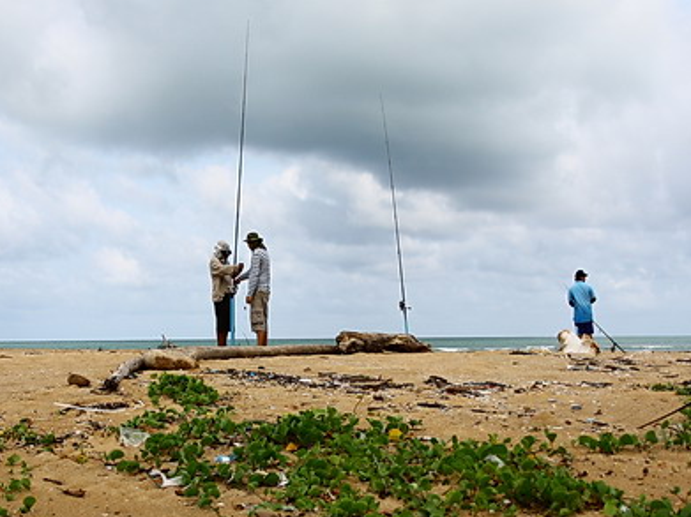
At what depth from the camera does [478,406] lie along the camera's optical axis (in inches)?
307

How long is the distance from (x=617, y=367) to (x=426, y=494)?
7.96 meters

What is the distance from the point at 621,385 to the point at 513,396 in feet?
5.43

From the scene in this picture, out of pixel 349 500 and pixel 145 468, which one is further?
pixel 145 468

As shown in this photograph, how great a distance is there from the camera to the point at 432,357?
538 inches

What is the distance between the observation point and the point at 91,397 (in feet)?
24.4

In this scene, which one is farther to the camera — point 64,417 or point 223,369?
point 223,369

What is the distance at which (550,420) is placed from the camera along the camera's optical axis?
23.2 ft

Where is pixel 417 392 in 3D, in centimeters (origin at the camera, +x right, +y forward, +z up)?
(83, 875, -162)

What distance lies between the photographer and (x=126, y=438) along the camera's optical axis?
19.4 ft

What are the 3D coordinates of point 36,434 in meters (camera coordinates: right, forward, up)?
(-2.63, 5.87, -1.51)

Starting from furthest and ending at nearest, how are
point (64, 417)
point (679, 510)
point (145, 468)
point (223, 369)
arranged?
point (223, 369), point (64, 417), point (145, 468), point (679, 510)

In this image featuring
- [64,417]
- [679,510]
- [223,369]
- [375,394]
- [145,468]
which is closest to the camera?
[679,510]

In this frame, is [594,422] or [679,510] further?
[594,422]

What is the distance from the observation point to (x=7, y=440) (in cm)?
574

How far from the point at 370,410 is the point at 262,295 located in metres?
6.76

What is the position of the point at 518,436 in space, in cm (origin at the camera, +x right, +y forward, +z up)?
(147, 645, -157)

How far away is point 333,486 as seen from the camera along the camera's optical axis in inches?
195

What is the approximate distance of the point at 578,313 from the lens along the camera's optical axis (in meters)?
18.7

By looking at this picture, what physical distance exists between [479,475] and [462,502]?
1.10 ft

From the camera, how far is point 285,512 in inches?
177

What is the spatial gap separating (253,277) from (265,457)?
856cm

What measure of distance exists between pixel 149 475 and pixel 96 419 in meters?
1.71
